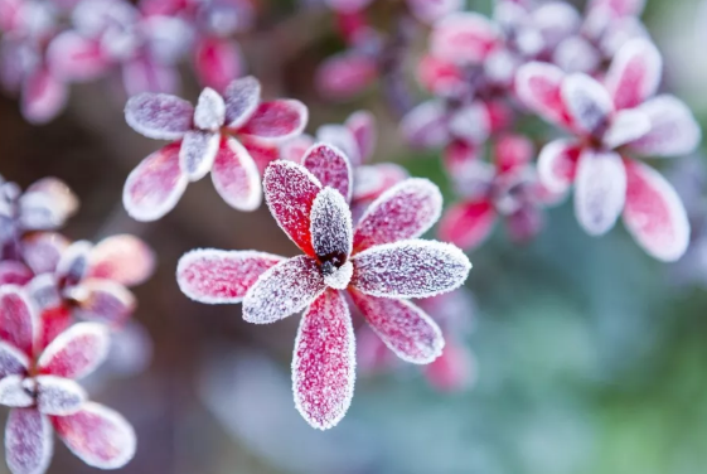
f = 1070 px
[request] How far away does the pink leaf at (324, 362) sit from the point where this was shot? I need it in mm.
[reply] 146 mm
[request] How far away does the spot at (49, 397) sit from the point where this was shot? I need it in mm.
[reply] 155 mm
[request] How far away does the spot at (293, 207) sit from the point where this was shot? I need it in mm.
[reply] 145 mm
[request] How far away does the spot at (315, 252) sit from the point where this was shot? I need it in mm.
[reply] 147 mm
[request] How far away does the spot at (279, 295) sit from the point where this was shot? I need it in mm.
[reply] 143 mm
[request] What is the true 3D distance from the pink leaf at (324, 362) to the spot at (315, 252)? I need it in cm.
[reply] 1.5 cm
